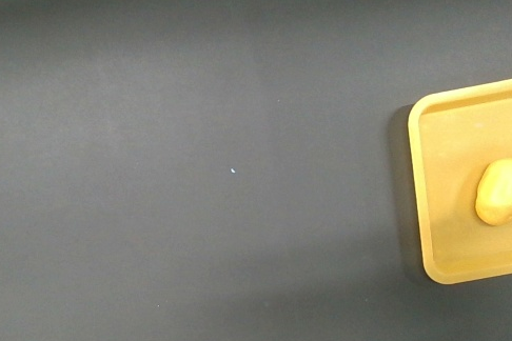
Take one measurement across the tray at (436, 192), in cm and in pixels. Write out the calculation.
True size ≈ 25.7 cm
Opposite edges: (467, 88), (486, 276)
Apparent size = √((486 - 467)² + (276 - 88)²) = 189 px
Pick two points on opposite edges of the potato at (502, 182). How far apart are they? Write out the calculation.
True size ≈ 8.8 cm
Opposite edges: (502, 159), (502, 224)
Apparent size = 224 - 159 = 65 px
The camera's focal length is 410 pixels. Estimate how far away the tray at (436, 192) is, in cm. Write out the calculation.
Depth = focal length × true size / apparent size = 410 × 25.7 / 189 = 55.8 cm
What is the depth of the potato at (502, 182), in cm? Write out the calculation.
Depth = focal length × true size / apparent size = 410 × 8.8 / 65 = 55.5 cm
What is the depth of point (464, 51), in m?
0.549
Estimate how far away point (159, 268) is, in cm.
59.1
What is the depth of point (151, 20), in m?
0.547
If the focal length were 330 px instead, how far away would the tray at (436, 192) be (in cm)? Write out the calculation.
Depth = focal length × true size / apparent size = 330 × 25.7 / 189 = 44.9 cm
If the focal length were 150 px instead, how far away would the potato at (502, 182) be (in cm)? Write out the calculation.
Depth = focal length × true size / apparent size = 150 × 8.8 / 65 = 20.3 cm
